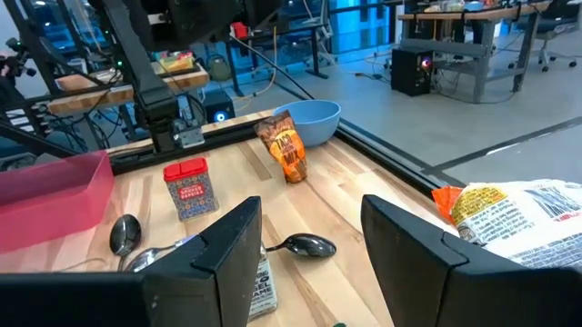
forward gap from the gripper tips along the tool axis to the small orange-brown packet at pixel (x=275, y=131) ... 0.399 m
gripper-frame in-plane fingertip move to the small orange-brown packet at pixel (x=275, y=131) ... 0.035 m to the left and 0.076 m down
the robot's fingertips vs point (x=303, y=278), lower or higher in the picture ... higher
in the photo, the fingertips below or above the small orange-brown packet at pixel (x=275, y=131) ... below
